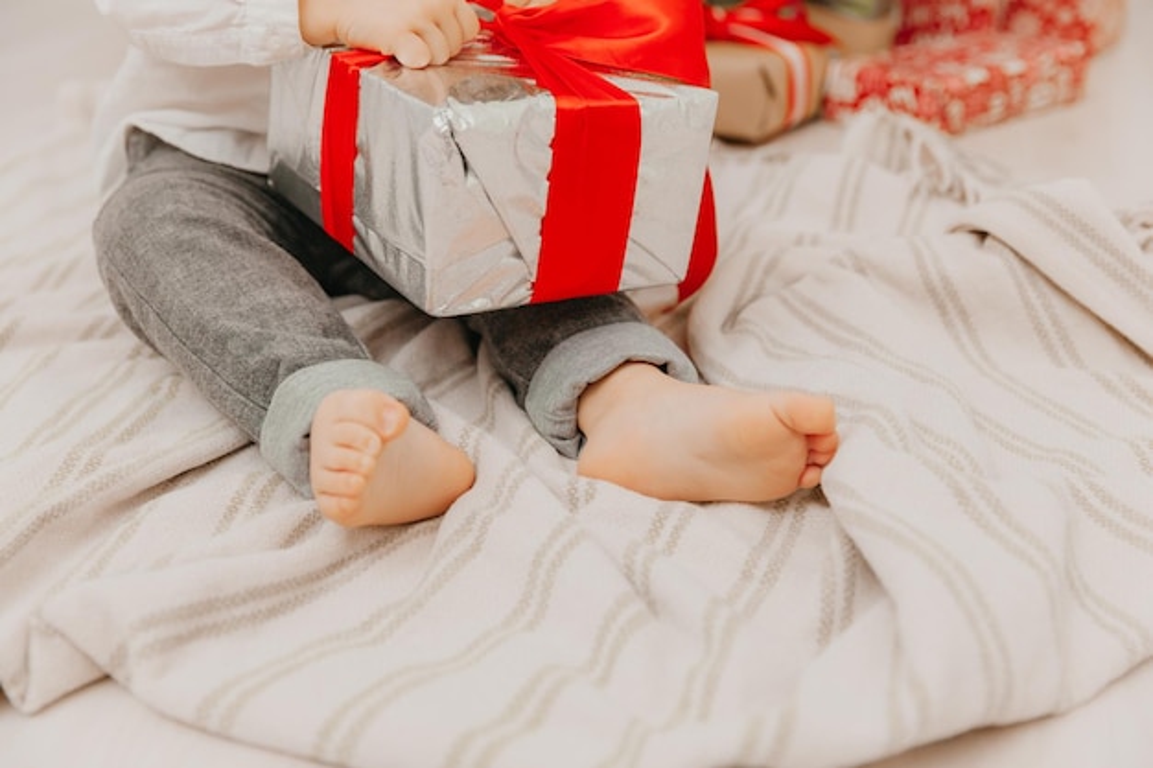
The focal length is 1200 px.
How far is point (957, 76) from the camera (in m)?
1.321
